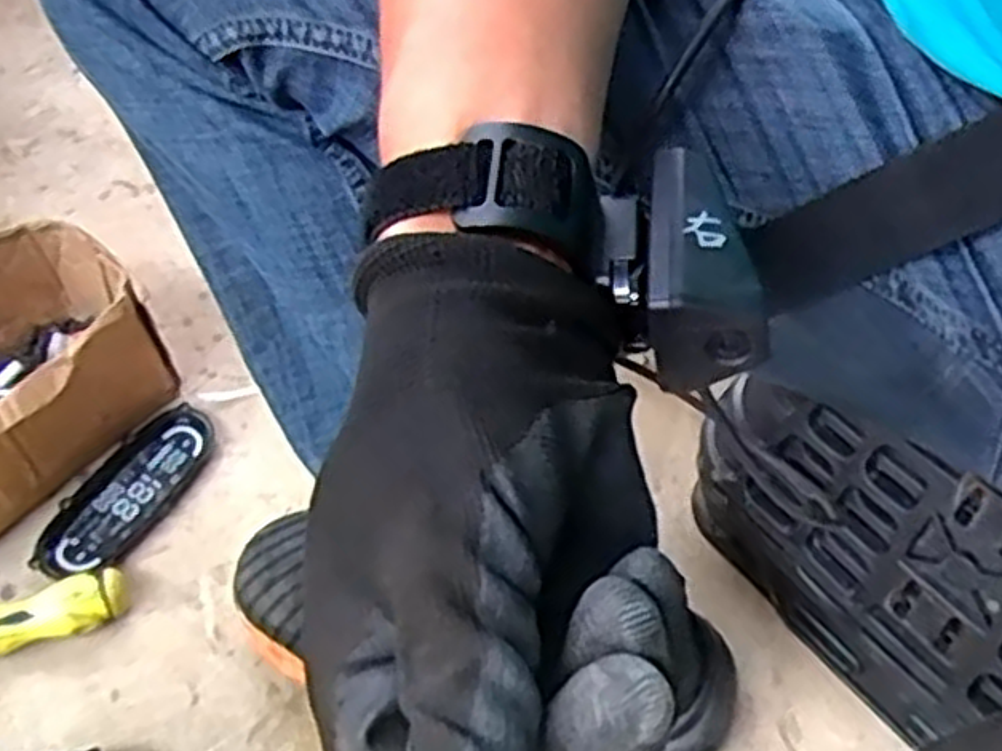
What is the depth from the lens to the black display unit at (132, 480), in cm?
63.4
